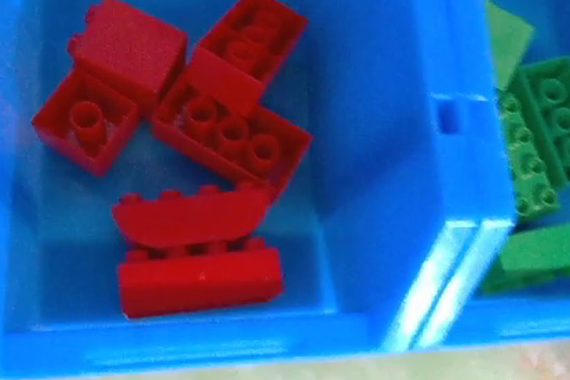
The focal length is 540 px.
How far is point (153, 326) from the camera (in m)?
0.185
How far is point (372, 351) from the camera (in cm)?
19.6
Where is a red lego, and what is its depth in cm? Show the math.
Location: (241, 54)
Endpoints: (212, 28), (277, 70)
Apparent size = sqrt((277 - 212)^2 + (70 - 28)^2) = 77 px
Actual size ≈ 3.2 cm
Depth = focal length * actual size / apparent size = 540 * 3.2 / 77 = 22.4 cm
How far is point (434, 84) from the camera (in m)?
0.155
